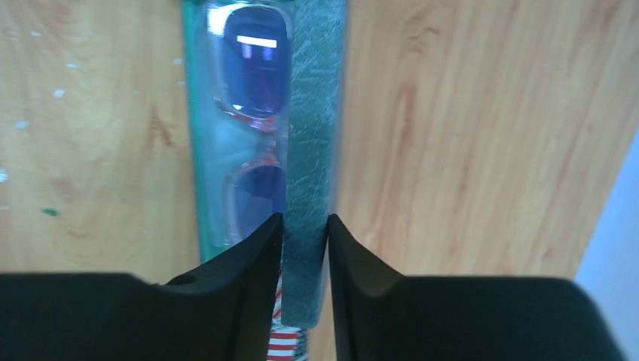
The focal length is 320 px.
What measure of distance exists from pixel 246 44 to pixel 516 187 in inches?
11.18

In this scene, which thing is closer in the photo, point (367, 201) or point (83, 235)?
point (83, 235)

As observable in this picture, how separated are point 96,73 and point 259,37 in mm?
81

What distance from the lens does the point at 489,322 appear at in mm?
31

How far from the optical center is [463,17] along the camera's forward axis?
227 mm

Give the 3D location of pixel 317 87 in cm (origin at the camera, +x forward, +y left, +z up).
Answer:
(11.3, 0.0, 3.2)

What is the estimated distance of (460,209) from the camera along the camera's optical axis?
28.9 centimetres

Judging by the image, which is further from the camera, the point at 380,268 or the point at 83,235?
the point at 83,235

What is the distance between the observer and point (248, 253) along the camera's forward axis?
3.75 inches

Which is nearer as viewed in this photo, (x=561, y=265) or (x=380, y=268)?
(x=380, y=268)

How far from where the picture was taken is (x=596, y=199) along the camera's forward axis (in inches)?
15.20

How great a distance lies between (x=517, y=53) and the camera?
0.259 m

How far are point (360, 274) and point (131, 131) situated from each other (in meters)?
0.144

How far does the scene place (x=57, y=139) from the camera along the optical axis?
15.3cm

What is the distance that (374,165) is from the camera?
0.773ft

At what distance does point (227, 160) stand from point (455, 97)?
17.7 centimetres

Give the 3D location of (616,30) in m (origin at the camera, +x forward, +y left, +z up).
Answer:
(0.302, -0.282, 0.139)
